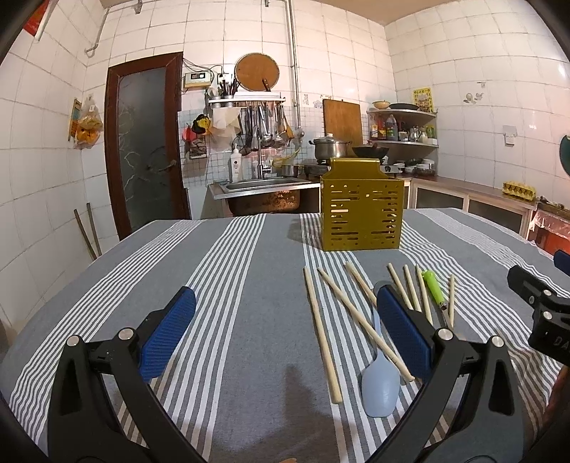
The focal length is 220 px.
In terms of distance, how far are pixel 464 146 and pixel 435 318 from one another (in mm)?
2139

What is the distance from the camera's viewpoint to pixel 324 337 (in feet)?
0.642

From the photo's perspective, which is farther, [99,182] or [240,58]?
[240,58]

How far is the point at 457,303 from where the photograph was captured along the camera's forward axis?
205 millimetres

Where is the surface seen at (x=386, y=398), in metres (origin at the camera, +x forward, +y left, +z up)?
(0.117, -0.078, -0.131)

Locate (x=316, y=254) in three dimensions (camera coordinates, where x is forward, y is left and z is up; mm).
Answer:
(379, -55, -48)

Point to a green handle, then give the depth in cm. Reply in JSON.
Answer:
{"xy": [433, 290], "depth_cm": 23.3}

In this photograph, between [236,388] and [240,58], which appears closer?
[236,388]

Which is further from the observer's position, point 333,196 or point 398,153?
point 398,153

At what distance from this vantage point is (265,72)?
1471 mm

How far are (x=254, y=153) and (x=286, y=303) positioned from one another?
1520 mm

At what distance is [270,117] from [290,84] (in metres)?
0.395

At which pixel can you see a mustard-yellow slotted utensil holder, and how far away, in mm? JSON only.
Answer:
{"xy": [362, 210], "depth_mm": 370}

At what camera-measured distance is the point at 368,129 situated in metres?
1.988

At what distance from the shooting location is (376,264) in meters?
0.329

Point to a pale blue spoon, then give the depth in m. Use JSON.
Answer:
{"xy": [380, 383], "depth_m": 0.131}

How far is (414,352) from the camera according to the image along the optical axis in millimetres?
61

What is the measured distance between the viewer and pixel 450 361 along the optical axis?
45 millimetres

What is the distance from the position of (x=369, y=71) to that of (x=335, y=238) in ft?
7.833

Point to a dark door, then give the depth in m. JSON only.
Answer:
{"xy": [143, 150], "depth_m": 1.344}
